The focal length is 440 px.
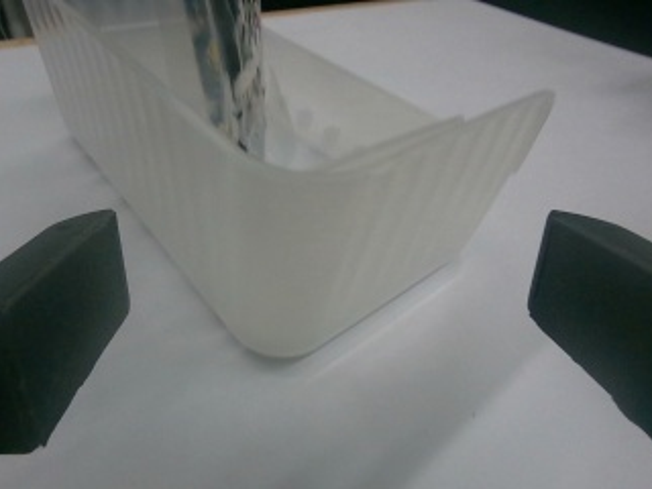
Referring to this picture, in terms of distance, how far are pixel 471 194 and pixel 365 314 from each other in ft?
0.21

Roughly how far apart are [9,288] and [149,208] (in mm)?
134

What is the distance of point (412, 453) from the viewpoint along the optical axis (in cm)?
14.7

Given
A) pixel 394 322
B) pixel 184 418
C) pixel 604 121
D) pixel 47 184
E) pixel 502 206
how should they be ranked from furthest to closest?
1. pixel 604 121
2. pixel 502 206
3. pixel 47 184
4. pixel 394 322
5. pixel 184 418

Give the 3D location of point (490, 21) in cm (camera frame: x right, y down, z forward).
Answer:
(21.9, -29.9, 60.4)

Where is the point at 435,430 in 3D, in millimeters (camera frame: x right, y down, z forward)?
(37, 64, 154)

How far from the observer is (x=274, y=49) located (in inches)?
11.44

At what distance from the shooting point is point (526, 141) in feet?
0.58

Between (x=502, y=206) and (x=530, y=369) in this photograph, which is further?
(x=502, y=206)

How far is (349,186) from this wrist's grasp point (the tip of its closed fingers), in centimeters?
1.4

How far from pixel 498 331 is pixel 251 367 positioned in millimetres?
106

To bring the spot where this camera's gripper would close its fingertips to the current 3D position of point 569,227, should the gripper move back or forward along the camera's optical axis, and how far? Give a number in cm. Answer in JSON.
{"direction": "back", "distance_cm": 2.4}

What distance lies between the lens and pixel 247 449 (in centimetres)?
13.8

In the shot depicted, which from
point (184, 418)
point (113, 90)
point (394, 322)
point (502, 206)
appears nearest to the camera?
point (184, 418)

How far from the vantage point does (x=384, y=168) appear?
11.8 centimetres

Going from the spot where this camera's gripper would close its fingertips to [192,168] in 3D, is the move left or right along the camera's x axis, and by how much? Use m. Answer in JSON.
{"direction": "left", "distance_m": 0.039}

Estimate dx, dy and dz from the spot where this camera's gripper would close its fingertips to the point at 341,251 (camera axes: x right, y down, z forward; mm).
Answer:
(6, 7, 25)

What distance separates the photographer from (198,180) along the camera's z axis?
13.3cm

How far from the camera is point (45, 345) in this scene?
2.49 inches

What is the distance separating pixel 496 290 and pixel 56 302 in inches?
7.51

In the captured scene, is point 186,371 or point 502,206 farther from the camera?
point 502,206

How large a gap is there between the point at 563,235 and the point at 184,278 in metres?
0.15

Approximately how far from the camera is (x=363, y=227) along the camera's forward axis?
0.13 m

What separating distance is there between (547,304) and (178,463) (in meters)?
0.11

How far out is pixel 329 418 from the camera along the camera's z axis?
0.494 ft

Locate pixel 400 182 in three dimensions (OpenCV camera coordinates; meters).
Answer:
(0.021, -0.018, 0.128)
